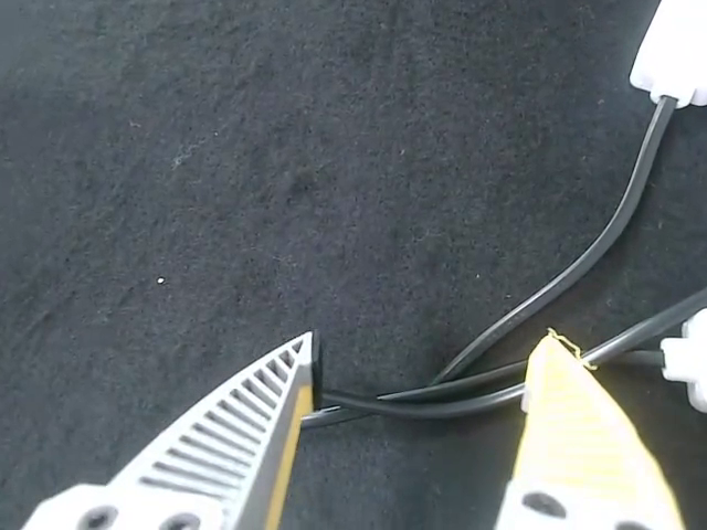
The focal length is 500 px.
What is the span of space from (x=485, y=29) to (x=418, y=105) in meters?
0.042

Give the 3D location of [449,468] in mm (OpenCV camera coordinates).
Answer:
(33, 65, 156)

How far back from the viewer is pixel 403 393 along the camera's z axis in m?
0.164

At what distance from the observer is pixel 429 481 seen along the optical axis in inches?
6.16

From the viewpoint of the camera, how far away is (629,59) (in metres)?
0.185

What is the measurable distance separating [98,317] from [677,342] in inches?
7.70

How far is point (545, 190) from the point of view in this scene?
0.578ft

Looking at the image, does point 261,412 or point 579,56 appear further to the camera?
point 579,56

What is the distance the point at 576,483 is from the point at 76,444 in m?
0.170

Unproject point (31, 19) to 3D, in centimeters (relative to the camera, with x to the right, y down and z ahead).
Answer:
(-15.4, -11.9, 24.8)

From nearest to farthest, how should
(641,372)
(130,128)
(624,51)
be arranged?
1. (641,372)
2. (624,51)
3. (130,128)

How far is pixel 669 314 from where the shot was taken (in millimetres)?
148

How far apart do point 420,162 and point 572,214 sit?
56 millimetres

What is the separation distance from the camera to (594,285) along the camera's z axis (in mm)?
164

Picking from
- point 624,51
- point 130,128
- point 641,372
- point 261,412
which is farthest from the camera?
point 130,128

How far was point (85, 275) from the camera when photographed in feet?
0.659

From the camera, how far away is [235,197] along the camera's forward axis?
0.198 m

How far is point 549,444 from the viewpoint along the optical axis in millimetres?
89

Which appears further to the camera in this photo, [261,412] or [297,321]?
[297,321]

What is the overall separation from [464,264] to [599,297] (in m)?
0.043

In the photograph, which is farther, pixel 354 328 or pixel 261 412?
pixel 354 328

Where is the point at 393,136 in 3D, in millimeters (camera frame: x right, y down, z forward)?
(20, -47, 193)

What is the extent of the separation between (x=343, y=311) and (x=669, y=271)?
0.350 feet
